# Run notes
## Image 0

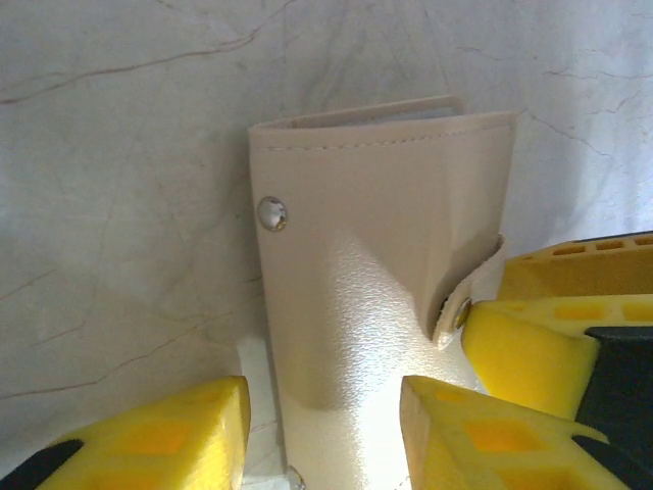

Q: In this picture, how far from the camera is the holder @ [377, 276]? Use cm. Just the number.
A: 8.8
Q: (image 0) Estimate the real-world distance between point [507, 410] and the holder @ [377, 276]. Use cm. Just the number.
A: 3.5
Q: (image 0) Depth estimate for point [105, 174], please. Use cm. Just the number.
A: 6.9
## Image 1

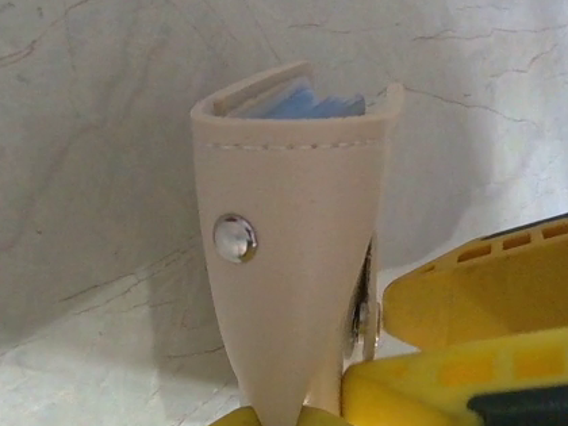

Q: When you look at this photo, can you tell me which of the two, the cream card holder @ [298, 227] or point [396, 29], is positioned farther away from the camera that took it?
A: point [396, 29]
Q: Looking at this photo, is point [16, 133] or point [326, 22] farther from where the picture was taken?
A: point [326, 22]
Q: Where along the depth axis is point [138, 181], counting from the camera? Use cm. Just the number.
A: 12.0
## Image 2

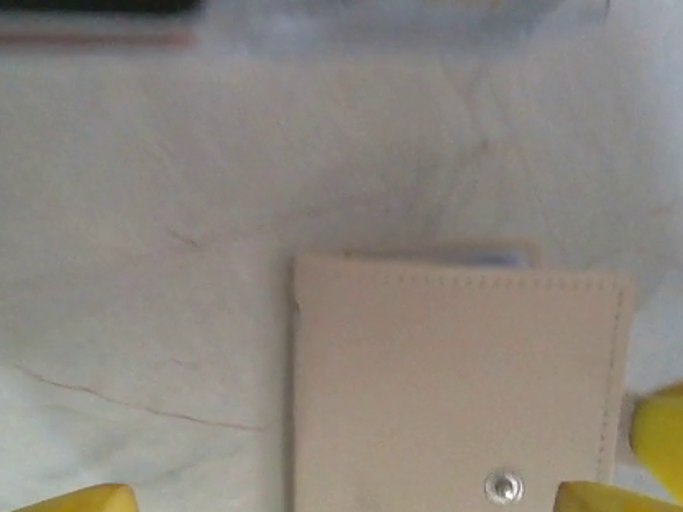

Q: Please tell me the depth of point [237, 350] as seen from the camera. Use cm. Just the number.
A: 15.8
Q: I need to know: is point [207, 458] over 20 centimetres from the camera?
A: No.
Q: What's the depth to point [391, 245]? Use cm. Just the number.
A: 18.1
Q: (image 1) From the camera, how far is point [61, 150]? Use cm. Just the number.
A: 10.8
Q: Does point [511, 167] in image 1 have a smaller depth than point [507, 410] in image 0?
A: No.
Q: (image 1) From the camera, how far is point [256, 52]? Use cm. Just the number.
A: 13.7
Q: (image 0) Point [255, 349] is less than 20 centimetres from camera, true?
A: Yes.
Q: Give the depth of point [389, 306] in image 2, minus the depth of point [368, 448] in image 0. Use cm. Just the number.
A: 5.0
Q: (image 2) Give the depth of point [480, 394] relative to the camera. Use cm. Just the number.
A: 15.0
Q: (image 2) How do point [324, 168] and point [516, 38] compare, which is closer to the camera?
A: point [324, 168]
